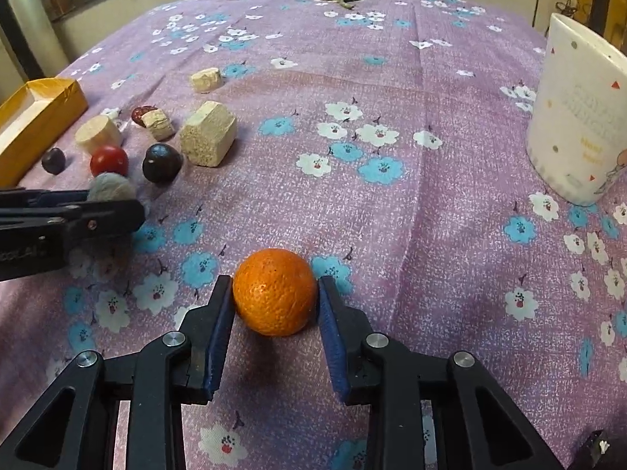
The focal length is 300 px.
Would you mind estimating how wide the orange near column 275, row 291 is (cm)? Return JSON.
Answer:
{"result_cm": 3.1}
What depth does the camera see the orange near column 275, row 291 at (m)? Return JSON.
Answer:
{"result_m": 0.101}
